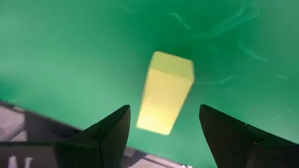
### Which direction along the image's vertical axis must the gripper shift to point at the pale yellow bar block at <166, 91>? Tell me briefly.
The gripper should go up.

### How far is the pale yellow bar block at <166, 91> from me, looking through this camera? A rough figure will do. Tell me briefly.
The depth is 11 cm.

